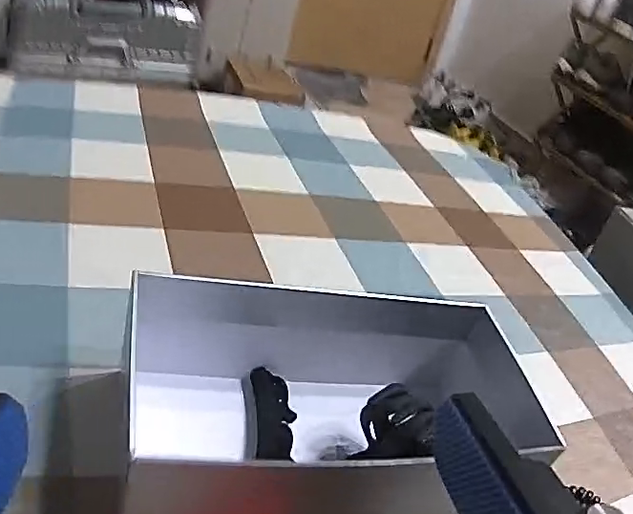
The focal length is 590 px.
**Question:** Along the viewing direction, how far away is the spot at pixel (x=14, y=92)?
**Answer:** 49.2 cm

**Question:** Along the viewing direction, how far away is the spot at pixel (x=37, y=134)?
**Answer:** 43.9 cm

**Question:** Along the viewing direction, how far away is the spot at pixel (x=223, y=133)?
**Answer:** 53.6 cm

